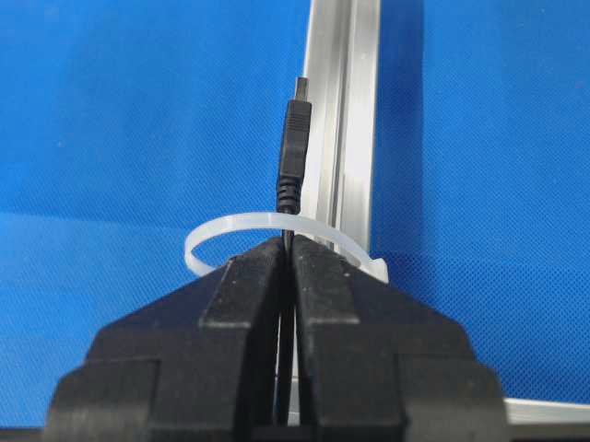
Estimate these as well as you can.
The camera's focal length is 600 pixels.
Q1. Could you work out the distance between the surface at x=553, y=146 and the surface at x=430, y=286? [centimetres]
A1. roughly 8.4 centimeters

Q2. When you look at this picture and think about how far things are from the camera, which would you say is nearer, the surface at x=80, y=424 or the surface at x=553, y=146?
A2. the surface at x=80, y=424

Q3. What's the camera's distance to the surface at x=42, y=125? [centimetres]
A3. roughly 26.2 centimeters

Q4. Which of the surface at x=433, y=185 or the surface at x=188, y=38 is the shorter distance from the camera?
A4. the surface at x=433, y=185

